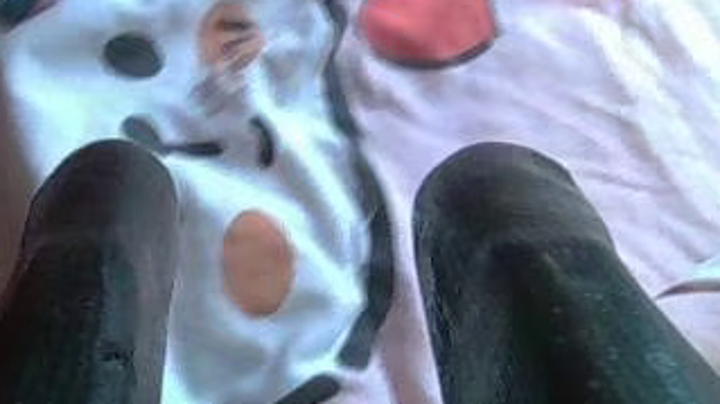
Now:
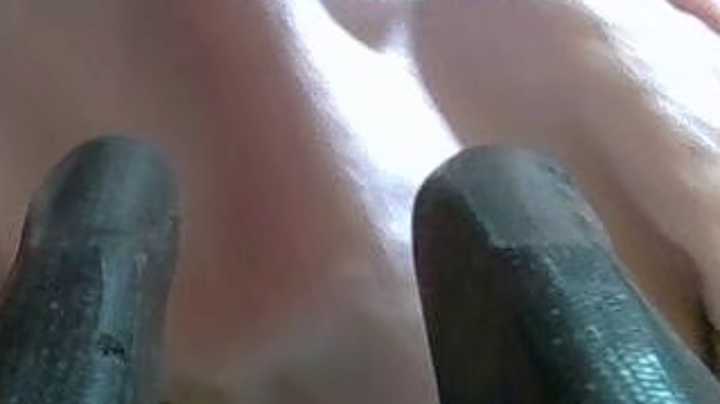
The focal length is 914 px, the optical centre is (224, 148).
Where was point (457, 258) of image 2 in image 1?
on the gripper
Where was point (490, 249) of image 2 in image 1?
on the gripper
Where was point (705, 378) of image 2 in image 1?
on the gripper
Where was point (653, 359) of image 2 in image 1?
on the gripper
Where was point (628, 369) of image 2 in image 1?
on the gripper
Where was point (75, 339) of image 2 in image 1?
on the gripper
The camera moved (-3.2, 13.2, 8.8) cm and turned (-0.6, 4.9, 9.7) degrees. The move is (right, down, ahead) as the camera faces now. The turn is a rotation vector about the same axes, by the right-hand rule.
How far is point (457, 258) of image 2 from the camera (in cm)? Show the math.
Same point in image 1: it moves with the camera, so can't triangulate
Estimated depth ≈ 8.7 cm
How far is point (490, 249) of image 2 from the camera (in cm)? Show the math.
Same point in image 1: it moves with the camera, so can't triangulate
Estimated depth ≈ 7.7 cm
